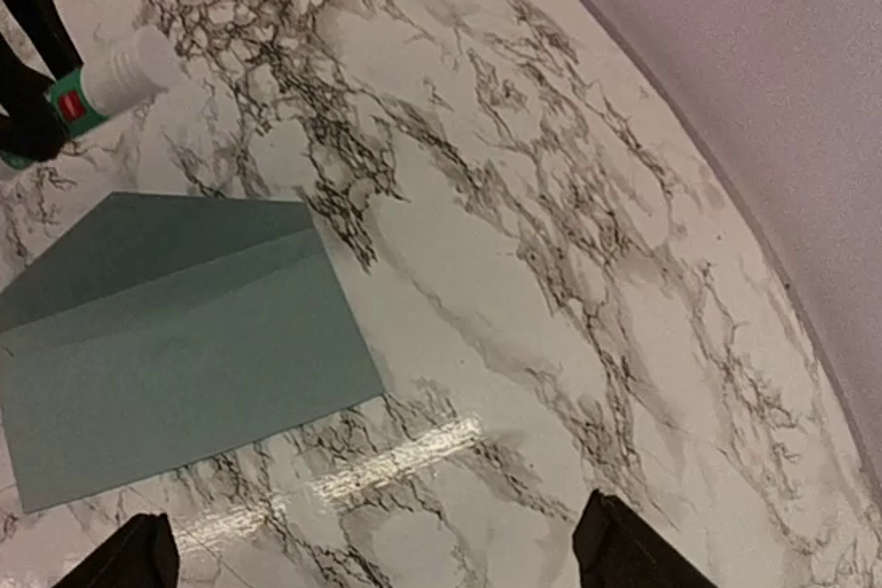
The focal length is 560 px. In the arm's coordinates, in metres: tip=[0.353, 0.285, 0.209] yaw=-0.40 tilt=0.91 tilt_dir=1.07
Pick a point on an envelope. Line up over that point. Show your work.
Envelope: at (182, 330)
Where the gripper would land: (316, 526)
Gap right in the image: about -0.078 m
Gap up in the image: about 0.108 m
Image right, in the arm's axes = (cos(yaw), sin(yaw)) = (cos(-0.40), sin(-0.40)) = (0.921, -0.389)
Image up, in the arm's axes = (-sin(yaw), cos(yaw)) = (0.389, 0.921)
Move = gap right * image right + gap up * image up = -0.078 * (0.921, -0.389) + 0.108 * (0.389, 0.921) = (-0.030, 0.130) m
Goal = tip + move = (0.353, 0.285) + (-0.030, 0.130) = (0.323, 0.415) m
Length of the move = sqrt((-0.030)^2 + 0.130^2) = 0.133 m
Lined up to begin with (within 0.02 m)? 0.133 >= 0.02, so no
